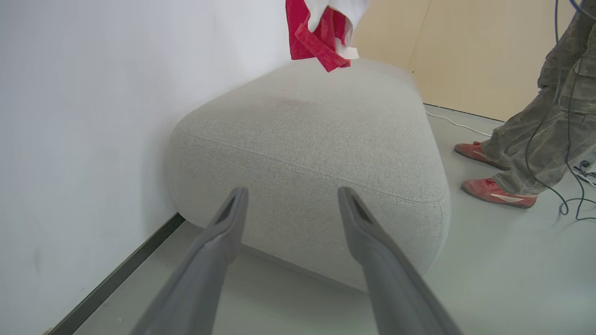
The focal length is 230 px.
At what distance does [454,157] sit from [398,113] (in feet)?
2.861

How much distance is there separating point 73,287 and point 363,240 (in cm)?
59.4

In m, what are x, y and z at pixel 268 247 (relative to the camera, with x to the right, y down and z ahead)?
(-0.056, 0.171, 0.458)

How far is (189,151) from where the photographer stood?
42.9 centimetres

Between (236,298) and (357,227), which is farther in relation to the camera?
(236,298)

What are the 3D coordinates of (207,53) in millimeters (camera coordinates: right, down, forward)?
(-214, -262, 546)

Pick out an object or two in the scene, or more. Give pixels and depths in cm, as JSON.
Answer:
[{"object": "grey seat", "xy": [326, 135], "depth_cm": 41.2}]

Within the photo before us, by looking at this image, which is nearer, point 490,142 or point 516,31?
point 490,142

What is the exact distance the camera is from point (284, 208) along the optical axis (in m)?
0.393

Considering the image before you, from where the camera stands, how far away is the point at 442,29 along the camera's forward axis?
1.371 metres

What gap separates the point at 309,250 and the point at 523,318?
0.594 metres

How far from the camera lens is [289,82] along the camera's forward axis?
64.1 centimetres

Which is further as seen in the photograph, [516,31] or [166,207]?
[516,31]

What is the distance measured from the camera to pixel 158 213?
0.565 metres

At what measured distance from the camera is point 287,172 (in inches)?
14.89

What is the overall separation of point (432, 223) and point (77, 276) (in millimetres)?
635

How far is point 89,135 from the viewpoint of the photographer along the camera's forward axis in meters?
0.361

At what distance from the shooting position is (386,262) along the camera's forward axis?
65 millimetres
